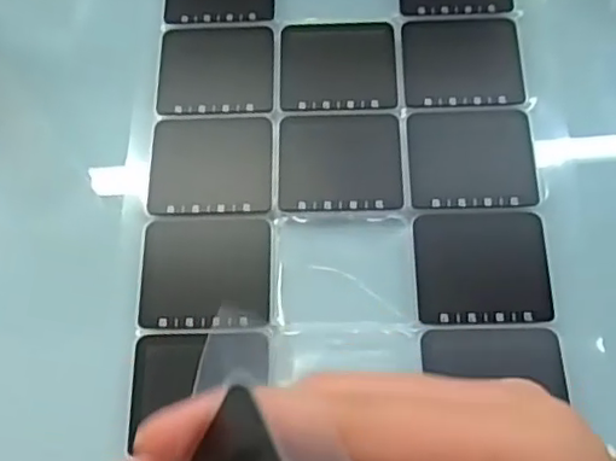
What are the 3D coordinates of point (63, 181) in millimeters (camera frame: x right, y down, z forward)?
(-169, -33, 490)

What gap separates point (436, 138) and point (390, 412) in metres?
0.206

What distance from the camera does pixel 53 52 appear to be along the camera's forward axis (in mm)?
467

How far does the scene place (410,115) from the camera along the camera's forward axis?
0.334 m

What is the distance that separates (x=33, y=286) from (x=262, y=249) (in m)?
0.245

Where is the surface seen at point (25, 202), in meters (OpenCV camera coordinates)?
(-0.189, -0.019, 0.476)

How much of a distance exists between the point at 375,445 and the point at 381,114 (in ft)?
0.721

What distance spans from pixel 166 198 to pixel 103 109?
7.89 inches

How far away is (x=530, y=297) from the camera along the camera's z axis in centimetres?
29.4

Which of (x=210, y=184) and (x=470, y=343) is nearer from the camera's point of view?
(x=470, y=343)

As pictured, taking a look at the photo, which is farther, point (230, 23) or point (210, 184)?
point (230, 23)

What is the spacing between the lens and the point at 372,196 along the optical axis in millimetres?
317

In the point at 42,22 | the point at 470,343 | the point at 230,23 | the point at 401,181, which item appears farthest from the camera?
the point at 42,22

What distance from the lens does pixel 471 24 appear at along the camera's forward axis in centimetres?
35.4

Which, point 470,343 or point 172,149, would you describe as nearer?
point 470,343

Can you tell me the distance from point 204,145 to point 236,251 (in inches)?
2.22

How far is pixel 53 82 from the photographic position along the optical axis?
472mm

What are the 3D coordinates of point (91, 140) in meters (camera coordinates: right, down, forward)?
(-0.151, -0.062, 0.495)

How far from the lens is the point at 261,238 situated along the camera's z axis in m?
0.313

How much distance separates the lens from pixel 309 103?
1.113 ft

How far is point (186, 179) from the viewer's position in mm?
325

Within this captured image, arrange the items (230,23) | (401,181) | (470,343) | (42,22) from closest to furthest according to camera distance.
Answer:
(470,343) < (401,181) < (230,23) < (42,22)

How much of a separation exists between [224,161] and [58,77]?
0.203 meters
